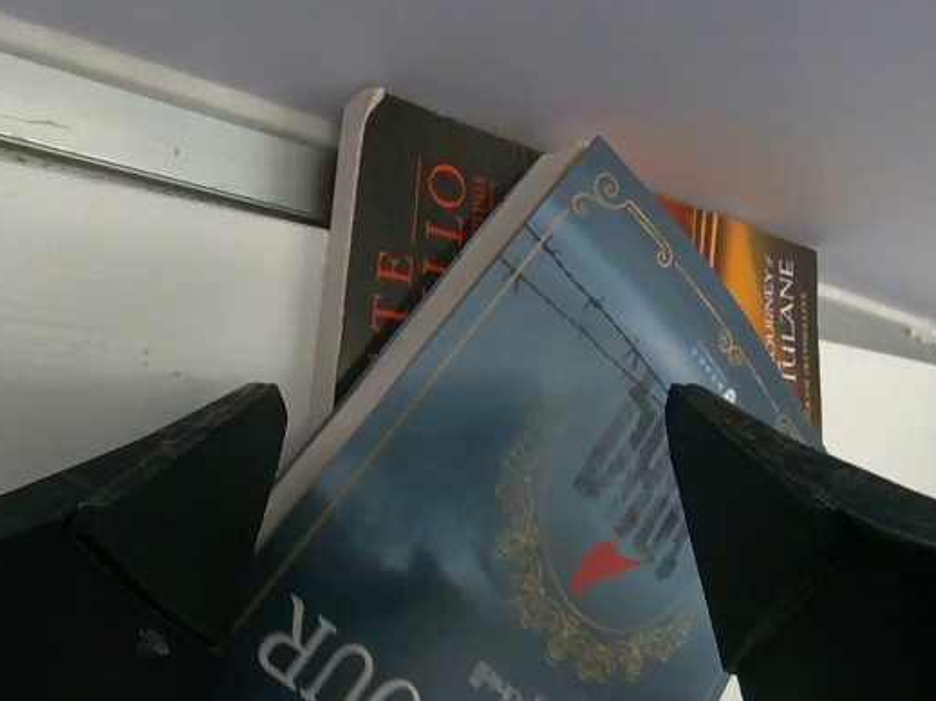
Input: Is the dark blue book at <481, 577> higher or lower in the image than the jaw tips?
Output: In the image, the dark blue book at <481, 577> appears lower than the jaw tips.
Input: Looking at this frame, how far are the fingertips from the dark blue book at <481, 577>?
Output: About 3.8 cm straight-line.
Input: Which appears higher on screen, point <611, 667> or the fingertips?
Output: The fingertips are higher in the photo.
